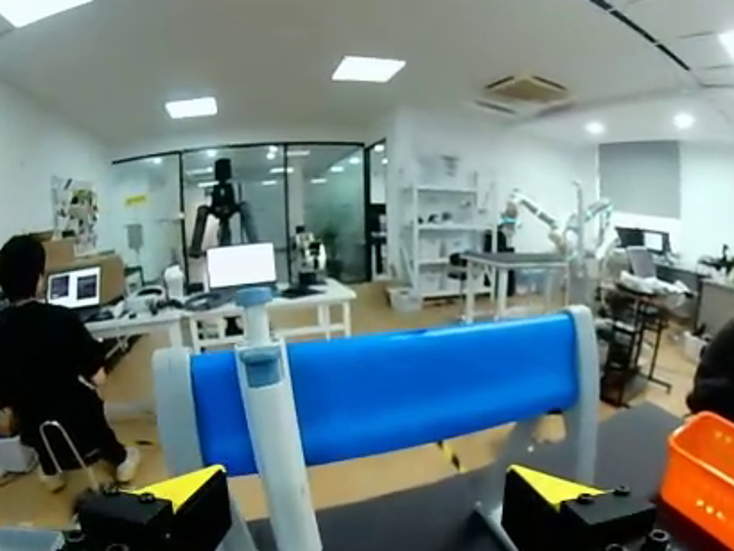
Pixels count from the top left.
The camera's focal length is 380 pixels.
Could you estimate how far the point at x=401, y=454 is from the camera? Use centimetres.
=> 165.6 centimetres
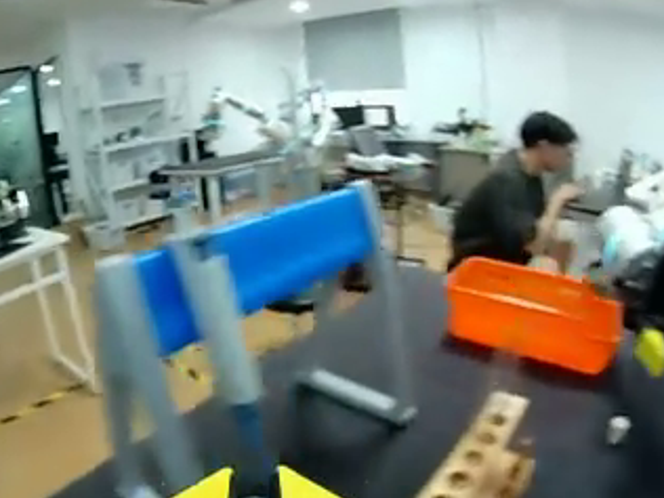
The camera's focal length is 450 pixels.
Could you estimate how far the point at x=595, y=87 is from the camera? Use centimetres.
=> 418.8 centimetres
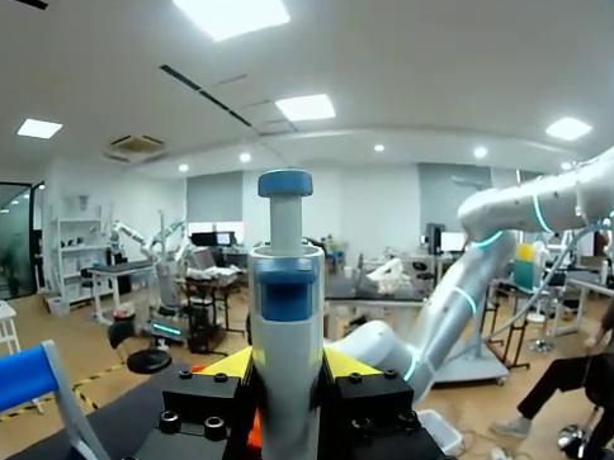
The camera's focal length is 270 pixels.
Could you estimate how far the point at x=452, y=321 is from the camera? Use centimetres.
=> 42.1 centimetres
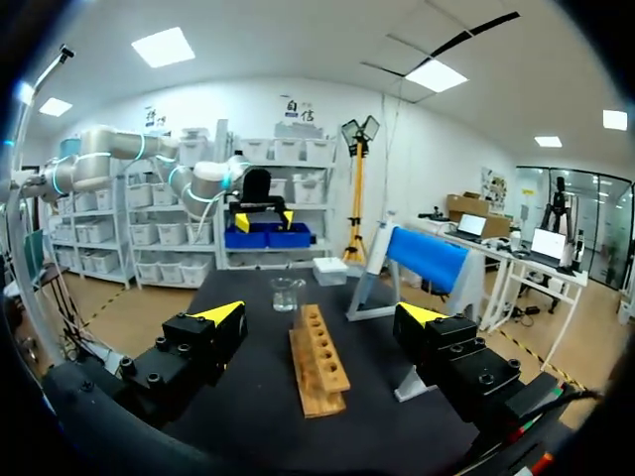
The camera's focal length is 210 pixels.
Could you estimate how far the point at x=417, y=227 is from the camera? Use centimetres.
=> 235.1 centimetres
